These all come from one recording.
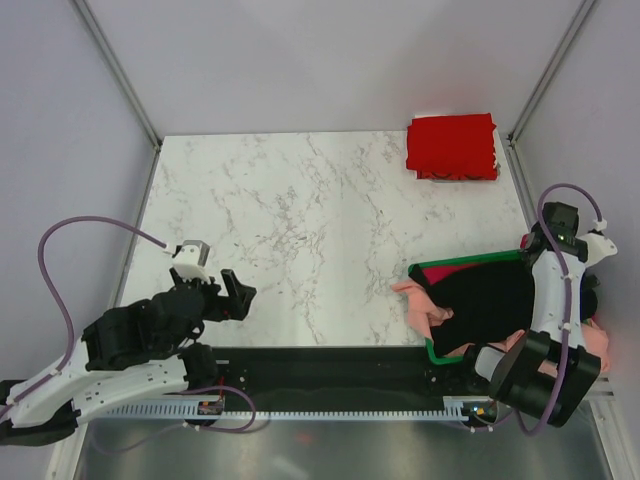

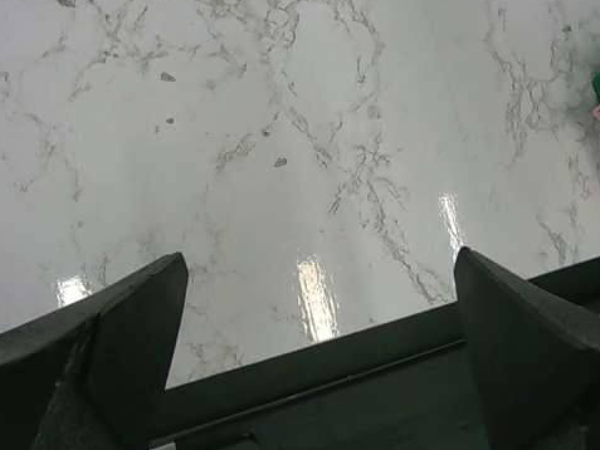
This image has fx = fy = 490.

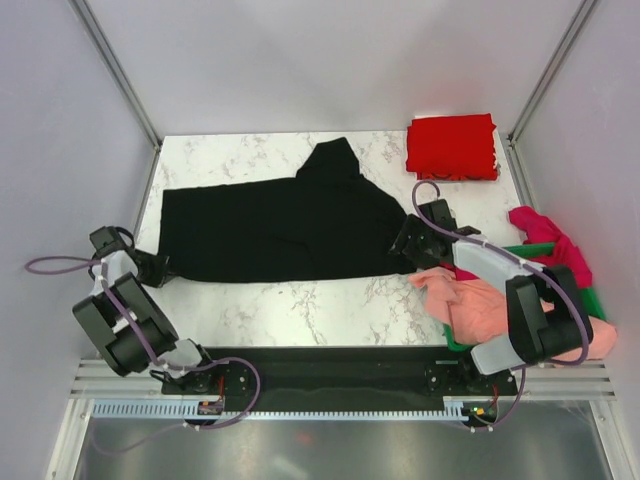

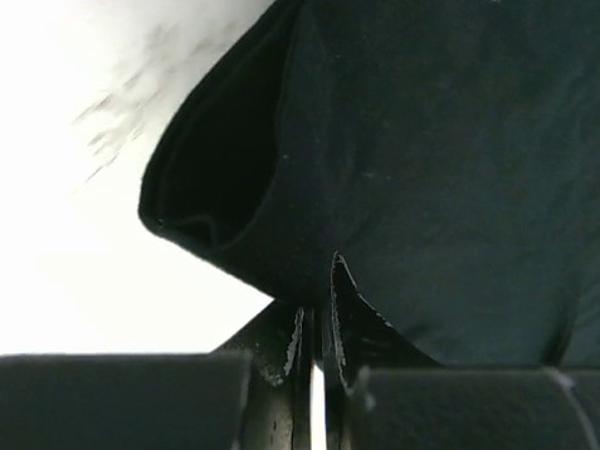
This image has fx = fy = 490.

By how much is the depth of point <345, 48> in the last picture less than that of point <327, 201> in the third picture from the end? 23.9 cm
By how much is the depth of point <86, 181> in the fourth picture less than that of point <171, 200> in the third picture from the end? 21.4 cm
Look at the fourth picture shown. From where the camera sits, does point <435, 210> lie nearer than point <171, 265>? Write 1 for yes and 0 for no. 0
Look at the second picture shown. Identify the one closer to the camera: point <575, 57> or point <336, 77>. Point <336, 77>
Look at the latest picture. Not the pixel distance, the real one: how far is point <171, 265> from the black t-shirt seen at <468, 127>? 12.1 cm
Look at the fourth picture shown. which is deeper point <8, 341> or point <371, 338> Point <8, 341>
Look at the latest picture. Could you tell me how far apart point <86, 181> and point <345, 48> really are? 8.4 cm
